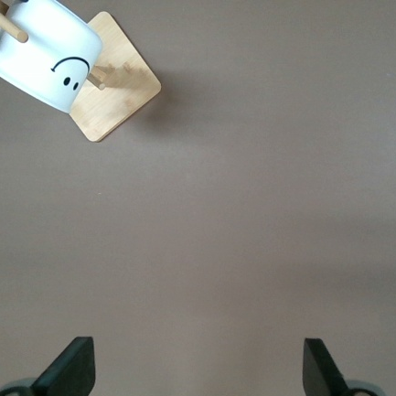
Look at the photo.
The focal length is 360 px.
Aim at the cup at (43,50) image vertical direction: Up.
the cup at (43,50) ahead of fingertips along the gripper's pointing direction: 0.189 metres.
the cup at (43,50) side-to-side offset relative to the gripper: Left: 0.160 metres.
